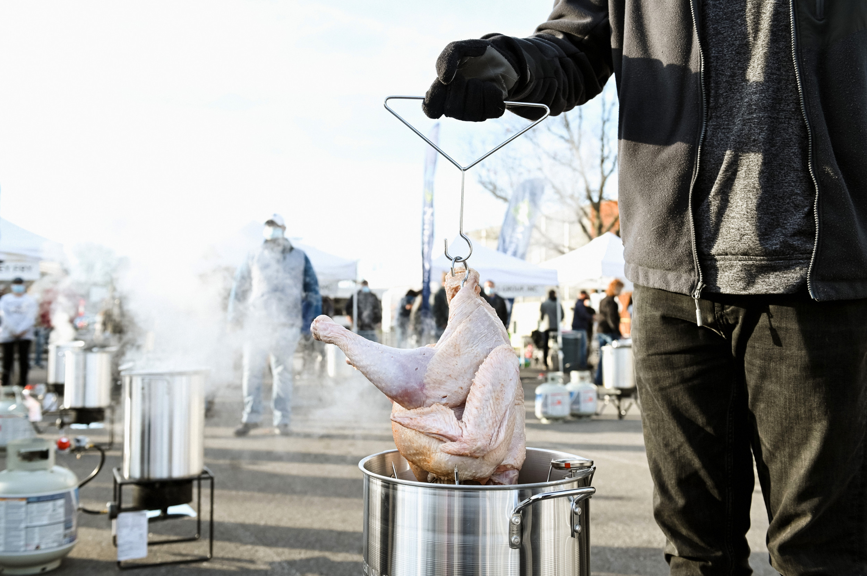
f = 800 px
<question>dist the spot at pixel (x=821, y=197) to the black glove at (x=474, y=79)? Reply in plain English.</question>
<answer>I'd say 1.9 feet.</answer>
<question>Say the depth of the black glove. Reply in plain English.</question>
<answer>4.2 feet or so.</answer>
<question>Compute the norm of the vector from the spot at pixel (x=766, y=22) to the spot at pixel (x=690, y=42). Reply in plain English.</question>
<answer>Around 0.4 feet, point to point.</answer>
